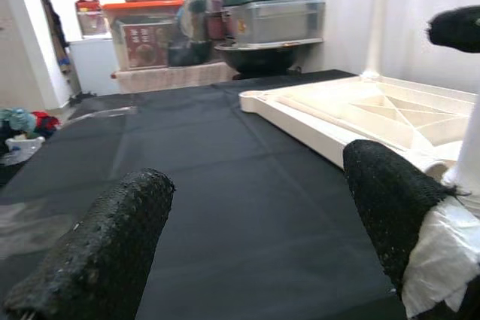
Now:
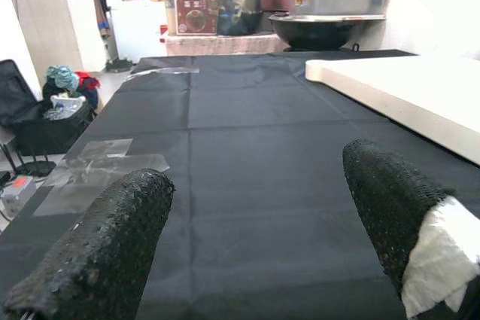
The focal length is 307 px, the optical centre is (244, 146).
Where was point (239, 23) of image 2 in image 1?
[190, 54]
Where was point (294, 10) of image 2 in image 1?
[239, 38]
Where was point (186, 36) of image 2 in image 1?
[138, 70]
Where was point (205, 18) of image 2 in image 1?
[155, 51]
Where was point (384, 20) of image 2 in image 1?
[322, 42]
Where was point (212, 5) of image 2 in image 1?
[161, 39]
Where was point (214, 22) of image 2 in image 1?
[165, 55]
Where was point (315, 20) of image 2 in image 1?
[257, 48]
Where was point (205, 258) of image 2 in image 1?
out of view
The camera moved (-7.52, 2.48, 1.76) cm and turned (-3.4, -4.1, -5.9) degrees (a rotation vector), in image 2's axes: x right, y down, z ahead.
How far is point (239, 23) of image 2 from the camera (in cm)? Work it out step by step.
Same point in image 1: (190, 54)
Lens distortion: small
Corrected for the turn = (190, 54) rotated by (3.4, 4.1, 5.9) degrees = (222, 31)
Disparity in x = 222 - 239 = -17 px
Pixels from centre = 222 - 244 = -22 px
Depth = (focal length * move right - pixels from centre * move ahead) / disparity = (307 * (-7.52) - (-22) * 1.76) / (-17) = (-2308.64 - (-38.72)) / (-17) = -2269.92 / (-17) = 133.5 cm
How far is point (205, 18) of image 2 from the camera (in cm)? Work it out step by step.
Same point in image 1: (155, 51)
Lens distortion: small
Corrected for the turn = (155, 51) rotated by (3.4, 4.1, 5.9) degrees = (188, 25)
Disparity in x = 188 - 205 = -17 px
Pixels from centre = 188 - 244 = -56 px
Depth = (focal length * move right - pixels from centre * move ahead) / disparity = (307 * (-7.52) - (-56) * 1.76) / (-17) = (-2308.64 - (-98.56)) / (-17) = -2210.08 / (-17) = 130.0 cm
